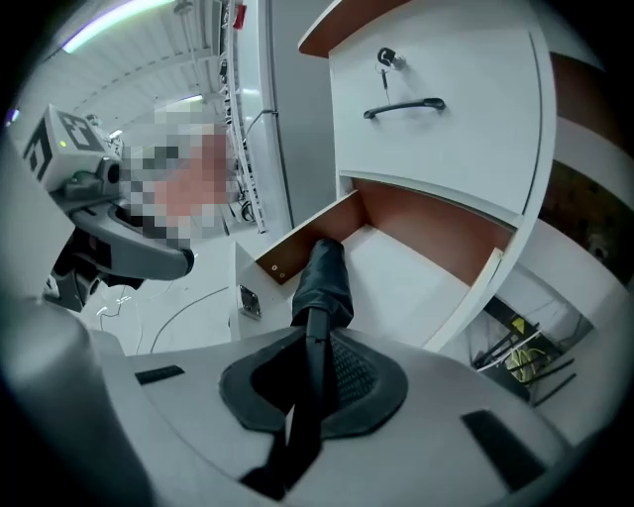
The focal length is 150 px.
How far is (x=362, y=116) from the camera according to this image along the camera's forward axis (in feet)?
0.634

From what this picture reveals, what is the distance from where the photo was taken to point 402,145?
16.0cm

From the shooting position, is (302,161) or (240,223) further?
(240,223)

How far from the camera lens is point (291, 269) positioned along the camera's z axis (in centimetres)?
35.8

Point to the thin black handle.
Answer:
(404,107)

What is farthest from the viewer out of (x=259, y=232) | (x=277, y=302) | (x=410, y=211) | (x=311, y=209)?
(x=259, y=232)

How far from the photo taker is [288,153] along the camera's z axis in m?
0.526

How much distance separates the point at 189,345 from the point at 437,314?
817 mm

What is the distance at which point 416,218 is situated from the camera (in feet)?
0.776

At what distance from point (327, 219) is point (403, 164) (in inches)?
7.63

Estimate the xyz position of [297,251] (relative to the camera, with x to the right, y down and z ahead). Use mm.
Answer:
(-43, -4, 340)

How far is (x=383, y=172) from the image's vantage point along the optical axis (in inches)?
8.14

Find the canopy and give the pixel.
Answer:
(323, 282)

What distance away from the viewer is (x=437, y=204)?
0.596 feet

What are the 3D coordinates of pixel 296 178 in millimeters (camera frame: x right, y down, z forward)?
(-84, -313, 596)

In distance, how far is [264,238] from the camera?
113.3cm

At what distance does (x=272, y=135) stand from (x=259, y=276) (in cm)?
51.5

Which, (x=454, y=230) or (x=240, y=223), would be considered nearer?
(x=454, y=230)

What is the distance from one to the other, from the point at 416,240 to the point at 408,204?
7.9 cm
